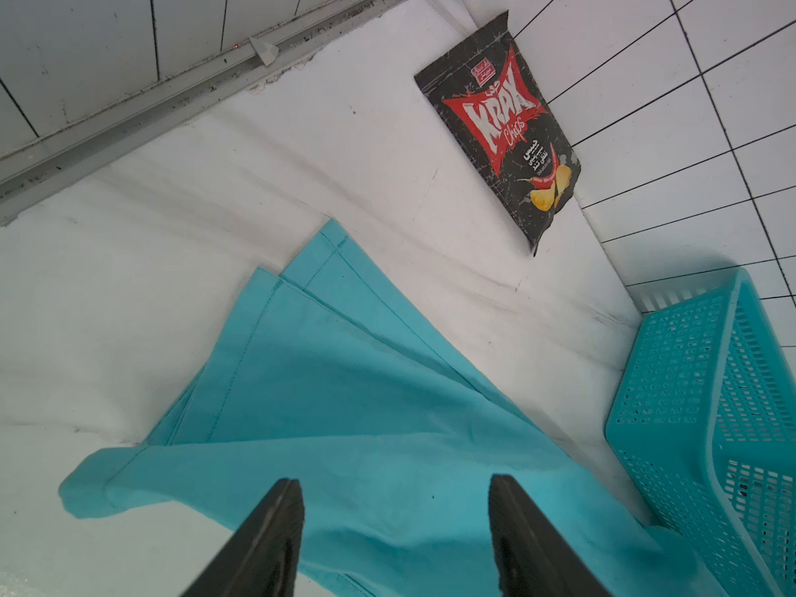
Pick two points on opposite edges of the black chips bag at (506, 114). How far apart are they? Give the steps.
Actual size ~ 19.9 cm
Edge pixels: (459, 44), (566, 201)
Size in pixels = sqrt((566 - 459)**2 + (201 - 44)**2) = 190 px
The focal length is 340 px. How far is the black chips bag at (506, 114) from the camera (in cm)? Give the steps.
Distance = focal length * actual size / size in pixels = 340 * 19.9 / 190 = 35.6 cm
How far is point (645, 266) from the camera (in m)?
0.45
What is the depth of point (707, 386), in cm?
32.3
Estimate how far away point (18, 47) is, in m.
0.15
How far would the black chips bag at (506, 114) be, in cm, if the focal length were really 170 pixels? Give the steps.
Distance = focal length * actual size / size in pixels = 170 * 19.9 / 190 = 17.8 cm
